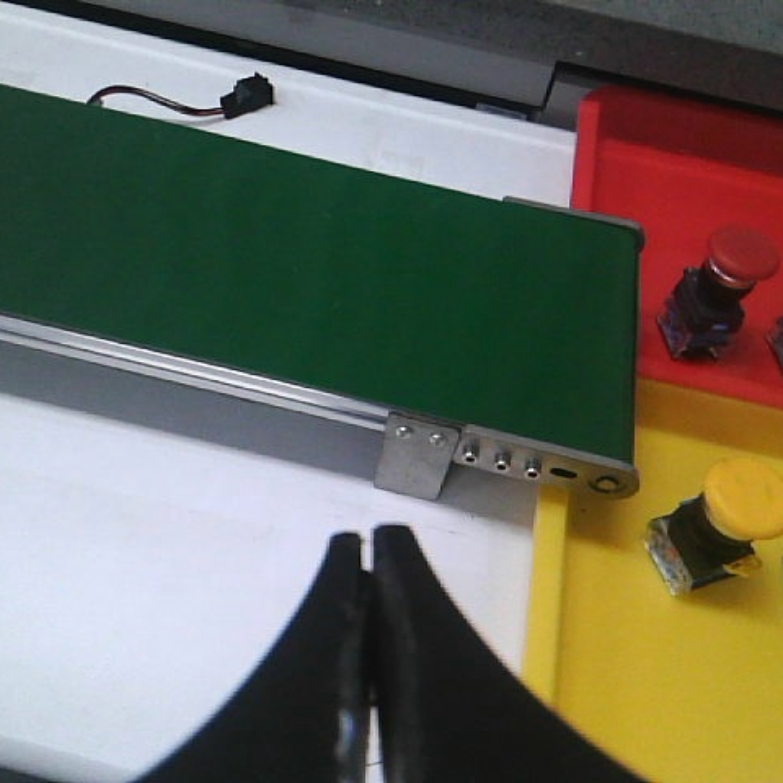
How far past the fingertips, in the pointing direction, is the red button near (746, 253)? Approx. 31.8 cm.
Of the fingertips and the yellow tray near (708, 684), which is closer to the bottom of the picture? The yellow tray near (708, 684).
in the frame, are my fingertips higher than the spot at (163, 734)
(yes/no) Yes.
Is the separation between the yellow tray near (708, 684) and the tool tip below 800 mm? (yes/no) Yes.
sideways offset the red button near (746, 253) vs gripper 19.2 cm right.
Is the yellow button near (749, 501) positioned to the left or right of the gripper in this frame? Right.
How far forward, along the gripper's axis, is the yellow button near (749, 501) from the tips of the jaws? Approx. 19.9 cm.
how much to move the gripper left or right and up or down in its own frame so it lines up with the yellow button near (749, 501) 15.5 cm right, 9.7 cm down.
